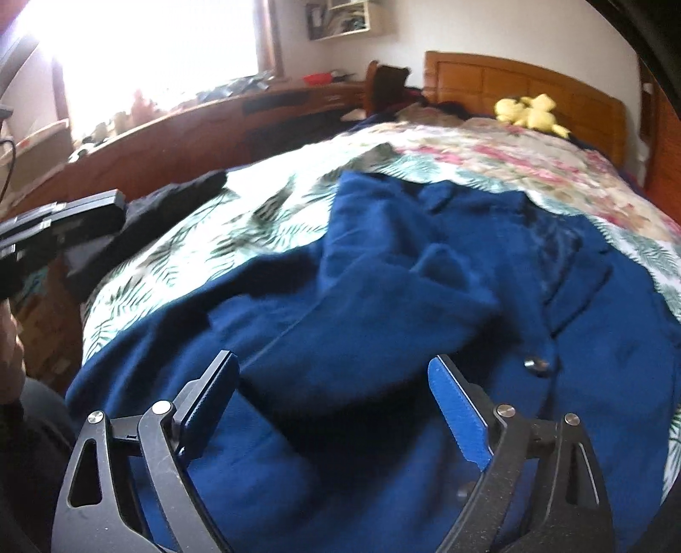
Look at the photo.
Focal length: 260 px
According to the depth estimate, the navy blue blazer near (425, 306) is 163 mm from the camera.
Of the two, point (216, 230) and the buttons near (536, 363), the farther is point (216, 230).
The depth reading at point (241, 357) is 159 mm.
